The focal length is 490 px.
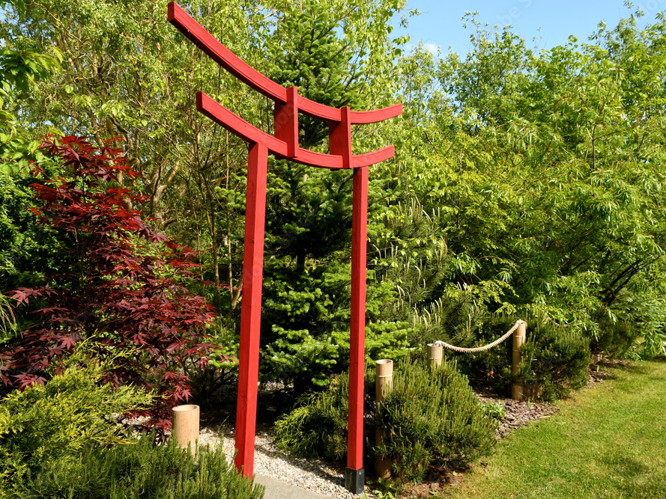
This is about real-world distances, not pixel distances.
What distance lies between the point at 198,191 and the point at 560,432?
6.06 metres

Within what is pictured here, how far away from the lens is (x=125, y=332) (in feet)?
12.8

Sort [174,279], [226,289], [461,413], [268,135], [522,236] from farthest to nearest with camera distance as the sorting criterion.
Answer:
[522,236] > [226,289] > [174,279] > [461,413] > [268,135]

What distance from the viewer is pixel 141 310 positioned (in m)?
3.93

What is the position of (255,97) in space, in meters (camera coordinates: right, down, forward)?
(-1.03, -2.01, 6.56)

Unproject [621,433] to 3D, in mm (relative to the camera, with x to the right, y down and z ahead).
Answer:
(3152, 2012, 5329)

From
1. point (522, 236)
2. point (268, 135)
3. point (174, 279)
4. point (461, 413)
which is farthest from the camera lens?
point (522, 236)

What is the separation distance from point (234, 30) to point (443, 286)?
15.6ft

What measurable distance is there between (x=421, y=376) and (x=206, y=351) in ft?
6.91

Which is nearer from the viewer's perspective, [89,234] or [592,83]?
[89,234]

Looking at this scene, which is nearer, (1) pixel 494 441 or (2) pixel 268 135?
(2) pixel 268 135

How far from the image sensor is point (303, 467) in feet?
14.5

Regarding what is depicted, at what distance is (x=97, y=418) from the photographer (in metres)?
2.76

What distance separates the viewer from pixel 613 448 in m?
4.92

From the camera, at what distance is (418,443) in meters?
3.92

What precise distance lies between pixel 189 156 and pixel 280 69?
2064 mm

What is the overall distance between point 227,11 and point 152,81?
137 cm

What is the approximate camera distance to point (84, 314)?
375 centimetres

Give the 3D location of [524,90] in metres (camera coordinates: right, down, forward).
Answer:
(3.93, -3.28, 10.08)

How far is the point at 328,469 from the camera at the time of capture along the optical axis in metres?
4.39

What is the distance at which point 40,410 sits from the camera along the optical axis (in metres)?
2.49

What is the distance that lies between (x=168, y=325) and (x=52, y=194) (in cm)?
132
